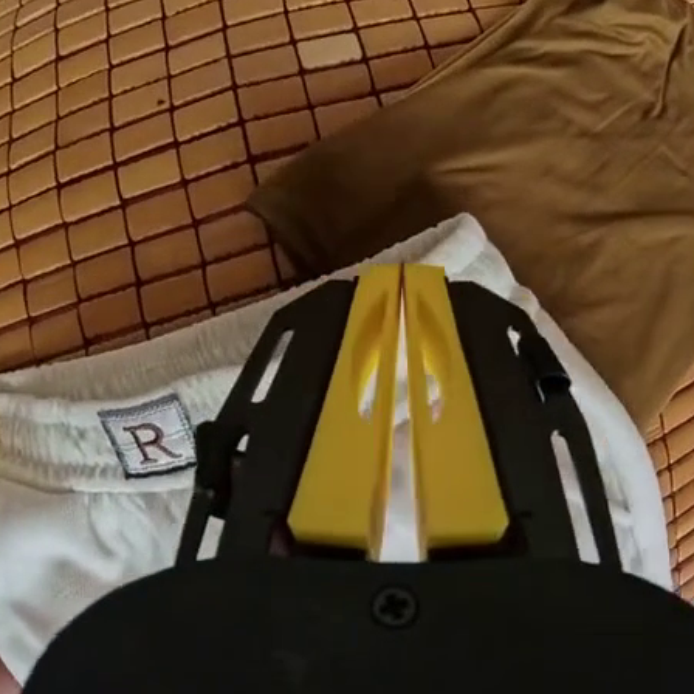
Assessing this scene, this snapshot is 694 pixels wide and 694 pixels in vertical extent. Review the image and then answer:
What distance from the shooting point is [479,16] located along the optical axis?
0.209 m

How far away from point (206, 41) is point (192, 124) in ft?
0.190

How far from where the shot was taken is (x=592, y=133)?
19.7 centimetres

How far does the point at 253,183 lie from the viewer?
0.720 ft

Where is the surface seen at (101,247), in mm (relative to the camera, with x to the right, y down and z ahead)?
(-143, -52, 225)

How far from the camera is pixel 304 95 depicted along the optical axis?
0.705ft

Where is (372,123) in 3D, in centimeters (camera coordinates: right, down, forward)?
(1.2, -11.8, 20.9)

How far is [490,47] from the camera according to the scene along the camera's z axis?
0.201m

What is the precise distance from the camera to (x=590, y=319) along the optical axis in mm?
212

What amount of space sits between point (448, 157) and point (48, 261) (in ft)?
0.787

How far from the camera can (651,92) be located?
189mm

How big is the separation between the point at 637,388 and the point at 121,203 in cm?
31.8

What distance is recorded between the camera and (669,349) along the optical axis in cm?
21.7

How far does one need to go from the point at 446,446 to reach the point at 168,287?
0.196 m

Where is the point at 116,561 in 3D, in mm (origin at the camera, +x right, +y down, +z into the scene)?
(-136, 129, 226)

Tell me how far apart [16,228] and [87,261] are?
0.204 feet

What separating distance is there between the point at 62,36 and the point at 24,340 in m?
0.202

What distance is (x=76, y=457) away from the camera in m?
0.221
